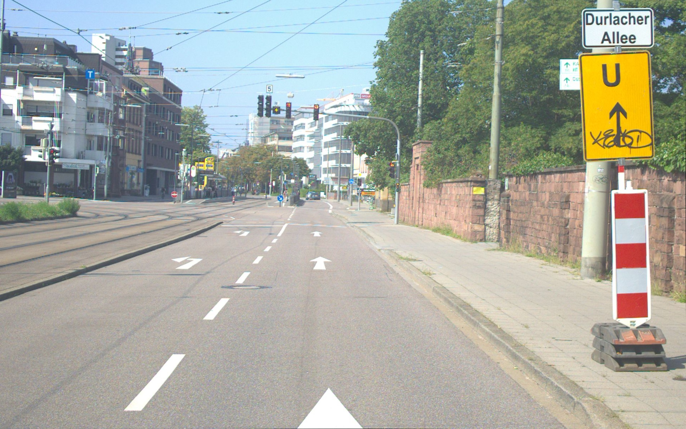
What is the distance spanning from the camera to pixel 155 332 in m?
13.2

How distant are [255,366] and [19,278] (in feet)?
34.6

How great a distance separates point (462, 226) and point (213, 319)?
92.8 feet

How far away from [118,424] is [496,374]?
3596 mm

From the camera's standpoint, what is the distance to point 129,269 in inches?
956

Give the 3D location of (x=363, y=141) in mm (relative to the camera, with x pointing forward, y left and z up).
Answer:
(74700, -1388, 4192)

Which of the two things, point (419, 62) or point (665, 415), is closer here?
point (665, 415)

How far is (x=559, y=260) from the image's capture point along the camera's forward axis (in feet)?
85.1

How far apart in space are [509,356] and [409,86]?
6258 cm

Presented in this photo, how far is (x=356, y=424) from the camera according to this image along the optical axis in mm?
7944

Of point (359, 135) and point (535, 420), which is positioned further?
point (359, 135)

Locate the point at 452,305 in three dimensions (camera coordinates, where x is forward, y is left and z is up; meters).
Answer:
(16.72, -1.52, -1.30)

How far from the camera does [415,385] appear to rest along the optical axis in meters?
9.55

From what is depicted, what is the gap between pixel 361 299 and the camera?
57.7 ft

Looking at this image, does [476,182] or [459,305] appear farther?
[476,182]

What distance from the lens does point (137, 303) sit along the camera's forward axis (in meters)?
16.5

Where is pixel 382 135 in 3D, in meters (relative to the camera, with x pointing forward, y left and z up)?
(72.62, -2.47, 4.40)

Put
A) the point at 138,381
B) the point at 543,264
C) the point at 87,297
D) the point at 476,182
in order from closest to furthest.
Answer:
the point at 138,381
the point at 87,297
the point at 543,264
the point at 476,182

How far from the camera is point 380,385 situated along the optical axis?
31.6 ft

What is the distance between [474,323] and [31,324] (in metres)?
5.11

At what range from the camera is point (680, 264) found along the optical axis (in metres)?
17.1

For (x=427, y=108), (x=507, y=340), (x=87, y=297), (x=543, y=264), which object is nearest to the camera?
(x=507, y=340)

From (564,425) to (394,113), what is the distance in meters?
62.7
